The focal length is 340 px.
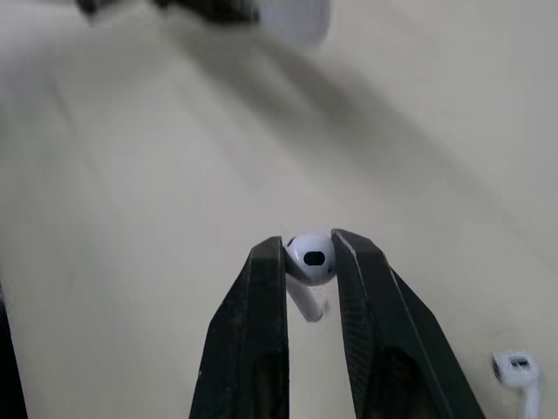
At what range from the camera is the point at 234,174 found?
0.211 metres

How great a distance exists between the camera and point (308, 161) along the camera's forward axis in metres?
0.206

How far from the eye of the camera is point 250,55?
0.796ft

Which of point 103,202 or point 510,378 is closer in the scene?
point 510,378

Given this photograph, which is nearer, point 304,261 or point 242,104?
point 304,261

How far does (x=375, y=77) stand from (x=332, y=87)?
0.093 ft

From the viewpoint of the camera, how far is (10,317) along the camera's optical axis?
0.655 ft

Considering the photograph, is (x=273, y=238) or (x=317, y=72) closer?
(x=273, y=238)

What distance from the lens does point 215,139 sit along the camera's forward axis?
22.2cm

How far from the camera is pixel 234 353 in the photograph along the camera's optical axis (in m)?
0.061

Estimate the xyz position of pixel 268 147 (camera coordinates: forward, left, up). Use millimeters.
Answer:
(214, 8, 40)

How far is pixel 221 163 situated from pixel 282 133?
42 mm

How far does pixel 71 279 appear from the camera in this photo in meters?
0.202

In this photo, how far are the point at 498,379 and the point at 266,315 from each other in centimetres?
13.9

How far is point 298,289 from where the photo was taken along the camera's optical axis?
0.112m

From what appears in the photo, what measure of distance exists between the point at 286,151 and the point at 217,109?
2.34 inches

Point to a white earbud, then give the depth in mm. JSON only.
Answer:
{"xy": [311, 258], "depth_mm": 93}

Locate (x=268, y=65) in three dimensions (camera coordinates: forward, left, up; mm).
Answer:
(237, 9, 102)
